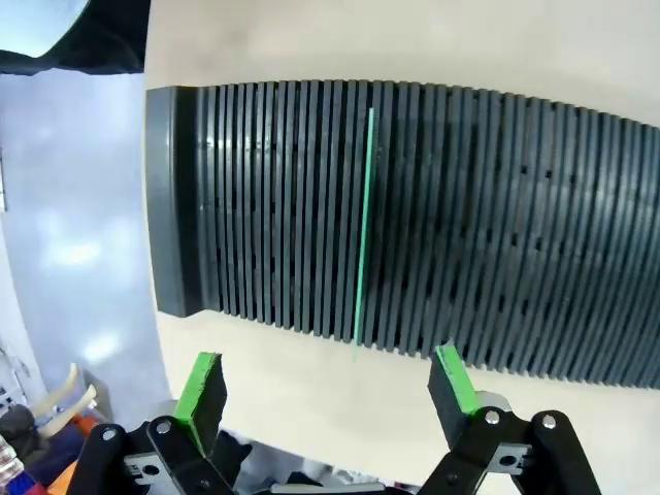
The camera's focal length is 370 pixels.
Query: From this vantage point, how far off is the PCB near 365,227? Reply in plain English.
Result: The range from the camera to the PCB near 365,227 is 21.8 centimeters.
Query: Is the camera closer to point 337,107 than to point 190,274?
Result: Yep
Query: Checking: how far is point 361,467 from my camera right now? Reply in plain English.
Result: From the lens, point 361,467 is about 32.2 centimeters away.
Query: What's the depth of point 468,258 in this frame? Reply in plain English.
Result: The depth of point 468,258 is 22.0 centimeters.
Query: Estimate the distance from the camera to point 463,186. Reply in plain English.
Result: Point 463,186 has a depth from the camera of 21.0 centimeters.
